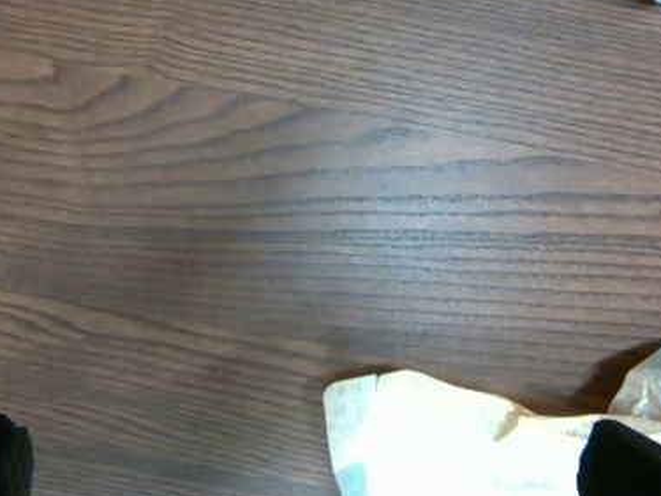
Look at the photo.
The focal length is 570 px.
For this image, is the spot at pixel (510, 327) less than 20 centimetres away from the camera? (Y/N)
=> N.
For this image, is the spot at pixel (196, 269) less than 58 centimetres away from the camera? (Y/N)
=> Y.
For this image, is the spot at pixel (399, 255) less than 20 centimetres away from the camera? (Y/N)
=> N.
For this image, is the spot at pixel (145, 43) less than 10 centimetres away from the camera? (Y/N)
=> N.
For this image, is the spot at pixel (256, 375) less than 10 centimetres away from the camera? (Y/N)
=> N.
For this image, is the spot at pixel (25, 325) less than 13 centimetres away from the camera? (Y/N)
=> N.
